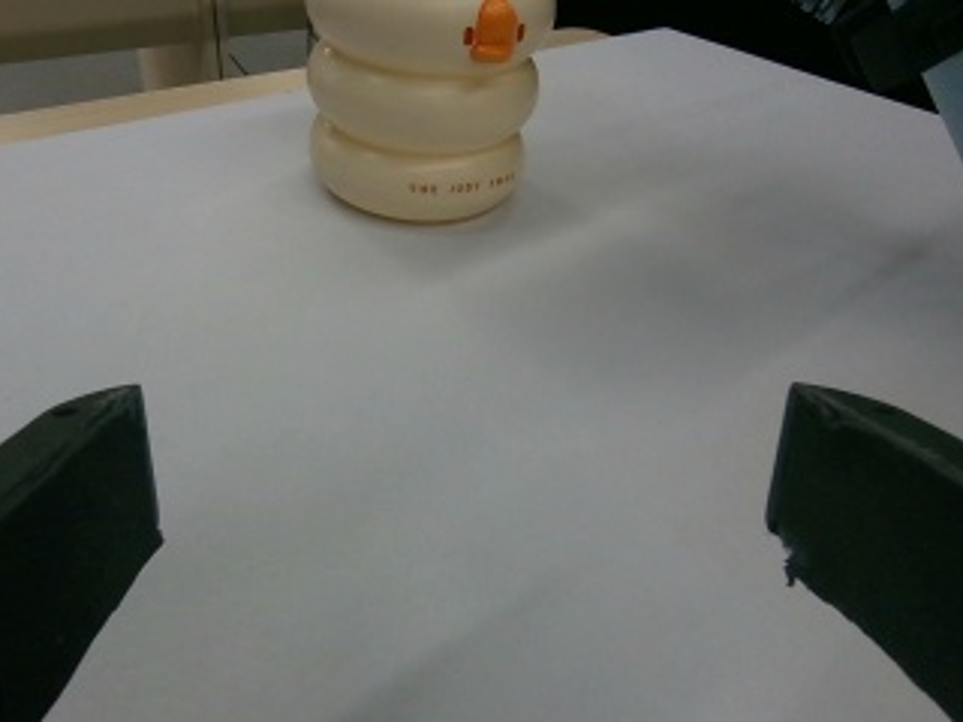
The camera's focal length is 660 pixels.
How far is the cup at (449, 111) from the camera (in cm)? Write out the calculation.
True span ~ 9.2 cm
Edges: (317, 111), (531, 111)
Span in pixels = 531 - 317 = 214 px
Distance = focal length * true span / span in pixels = 660 * 9.2 / 214 = 28.4 cm
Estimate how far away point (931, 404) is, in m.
0.233
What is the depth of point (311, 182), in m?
0.323
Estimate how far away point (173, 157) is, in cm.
33.2
